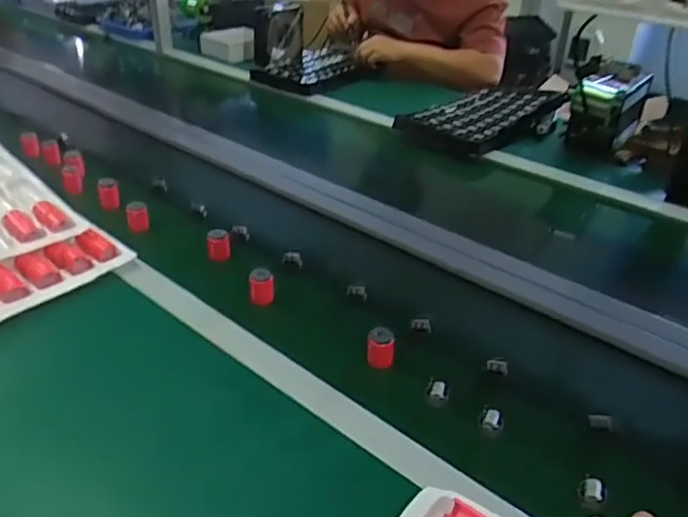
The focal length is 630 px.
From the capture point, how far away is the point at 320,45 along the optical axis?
1.824 metres

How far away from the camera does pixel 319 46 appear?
1826 mm

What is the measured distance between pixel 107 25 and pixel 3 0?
2.105 feet

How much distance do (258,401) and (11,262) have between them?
39.5cm

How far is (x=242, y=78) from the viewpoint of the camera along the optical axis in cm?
170.4

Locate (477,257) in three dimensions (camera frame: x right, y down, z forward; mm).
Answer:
(254, -2, 1192)

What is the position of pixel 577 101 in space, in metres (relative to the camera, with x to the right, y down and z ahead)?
(0.447, -0.300, 1.204)

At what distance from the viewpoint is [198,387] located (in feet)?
2.475

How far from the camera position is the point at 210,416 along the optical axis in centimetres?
74.5

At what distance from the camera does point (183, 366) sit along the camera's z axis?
0.766 metres

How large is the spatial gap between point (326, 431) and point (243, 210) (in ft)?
3.406

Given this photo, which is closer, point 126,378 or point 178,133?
point 126,378

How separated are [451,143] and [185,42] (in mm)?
958

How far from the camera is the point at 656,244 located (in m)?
1.356

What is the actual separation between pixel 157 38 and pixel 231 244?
1167 mm

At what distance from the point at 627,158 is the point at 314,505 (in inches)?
37.46

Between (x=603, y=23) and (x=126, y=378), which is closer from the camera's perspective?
(x=126, y=378)

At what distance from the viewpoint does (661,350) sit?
0.883m

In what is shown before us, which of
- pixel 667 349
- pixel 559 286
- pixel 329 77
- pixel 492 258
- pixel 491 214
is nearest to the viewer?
pixel 667 349

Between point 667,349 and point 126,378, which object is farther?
point 667,349

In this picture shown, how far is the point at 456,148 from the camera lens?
1.287m

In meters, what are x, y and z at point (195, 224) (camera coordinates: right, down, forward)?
(-0.242, -0.055, 1.022)

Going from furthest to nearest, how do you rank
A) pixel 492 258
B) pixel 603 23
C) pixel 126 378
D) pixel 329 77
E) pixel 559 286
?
pixel 603 23 → pixel 329 77 → pixel 492 258 → pixel 559 286 → pixel 126 378
